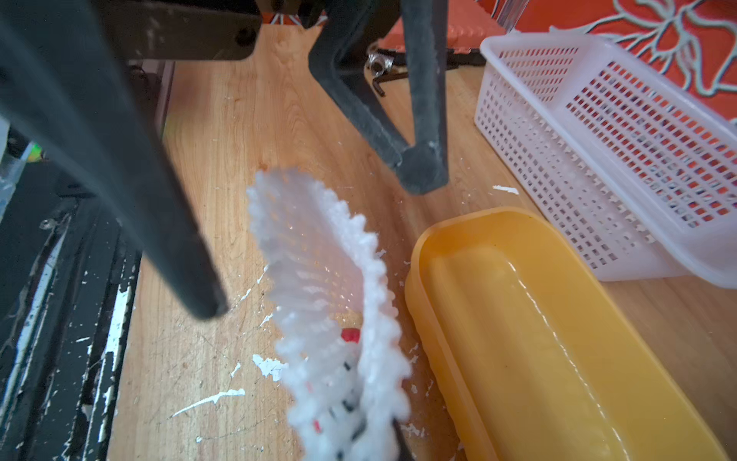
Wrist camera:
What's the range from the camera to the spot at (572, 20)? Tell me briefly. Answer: Maybe 505 mm.
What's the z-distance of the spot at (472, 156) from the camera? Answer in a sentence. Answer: The depth is 395 mm.
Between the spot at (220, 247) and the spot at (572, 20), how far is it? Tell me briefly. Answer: Approximately 726 mm.
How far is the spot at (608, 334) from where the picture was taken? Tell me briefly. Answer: Around 222 mm.
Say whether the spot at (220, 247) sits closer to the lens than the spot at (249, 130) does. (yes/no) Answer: yes
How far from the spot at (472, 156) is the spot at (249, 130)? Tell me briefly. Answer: Roughly 328 mm.
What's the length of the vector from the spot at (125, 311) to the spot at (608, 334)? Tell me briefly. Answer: Roughly 420 mm.
